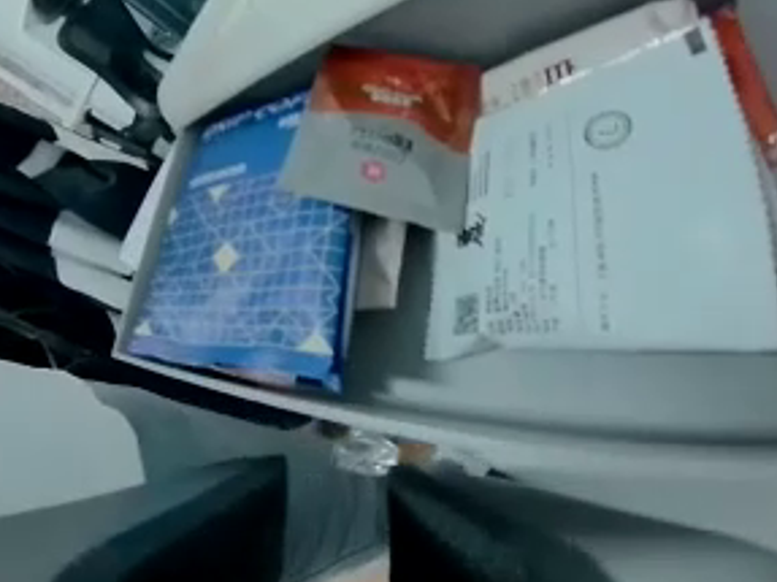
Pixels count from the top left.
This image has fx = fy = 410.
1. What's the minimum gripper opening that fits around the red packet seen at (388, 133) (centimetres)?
5.6 centimetres
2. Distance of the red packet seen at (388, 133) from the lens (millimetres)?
128 millimetres
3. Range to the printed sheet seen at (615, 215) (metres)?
0.086 metres
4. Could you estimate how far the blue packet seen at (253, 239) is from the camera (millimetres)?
146 millimetres
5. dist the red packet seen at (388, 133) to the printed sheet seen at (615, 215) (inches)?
2.8 inches
